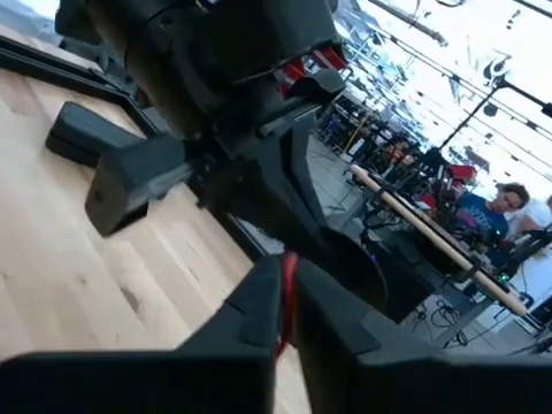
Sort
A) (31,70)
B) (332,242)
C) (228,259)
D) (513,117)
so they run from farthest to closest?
(513,117), (31,70), (228,259), (332,242)

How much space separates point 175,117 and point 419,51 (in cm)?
494.2

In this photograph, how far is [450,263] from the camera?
2.439 meters

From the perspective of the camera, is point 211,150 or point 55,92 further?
point 55,92

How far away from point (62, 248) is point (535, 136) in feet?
14.927

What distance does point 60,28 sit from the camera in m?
0.217

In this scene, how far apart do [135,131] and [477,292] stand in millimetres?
2388

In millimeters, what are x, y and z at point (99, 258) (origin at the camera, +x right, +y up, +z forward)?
(-163, -47, 331)

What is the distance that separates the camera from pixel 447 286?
7.883ft

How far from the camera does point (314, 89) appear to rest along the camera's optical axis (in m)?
0.239

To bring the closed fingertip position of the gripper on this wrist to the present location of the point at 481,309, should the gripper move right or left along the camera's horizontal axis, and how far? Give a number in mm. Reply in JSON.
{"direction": "right", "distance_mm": 1249}

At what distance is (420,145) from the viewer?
15.064 ft

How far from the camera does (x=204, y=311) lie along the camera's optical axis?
0.371 m

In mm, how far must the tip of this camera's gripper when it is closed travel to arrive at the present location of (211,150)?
98

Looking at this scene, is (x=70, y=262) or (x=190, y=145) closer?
(x=190, y=145)

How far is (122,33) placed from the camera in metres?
0.197

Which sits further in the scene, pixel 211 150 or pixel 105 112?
pixel 105 112

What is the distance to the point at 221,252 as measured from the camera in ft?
1.600

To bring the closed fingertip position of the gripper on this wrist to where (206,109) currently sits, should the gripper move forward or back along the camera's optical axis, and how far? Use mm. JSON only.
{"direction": "forward", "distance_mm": 79}

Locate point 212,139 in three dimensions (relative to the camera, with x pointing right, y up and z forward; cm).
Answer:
(-3.2, 3.3, 18.4)

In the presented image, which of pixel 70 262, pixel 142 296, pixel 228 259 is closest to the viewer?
pixel 70 262

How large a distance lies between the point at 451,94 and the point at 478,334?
2590 mm

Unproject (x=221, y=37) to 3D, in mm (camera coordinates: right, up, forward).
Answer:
(-26, 81, 176)

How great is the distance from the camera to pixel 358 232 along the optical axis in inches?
117.64

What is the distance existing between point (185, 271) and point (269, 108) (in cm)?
25.6

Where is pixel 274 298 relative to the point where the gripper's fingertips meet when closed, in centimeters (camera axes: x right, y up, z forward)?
(-0.3, 0.0, -3.2)

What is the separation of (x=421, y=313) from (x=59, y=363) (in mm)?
2940
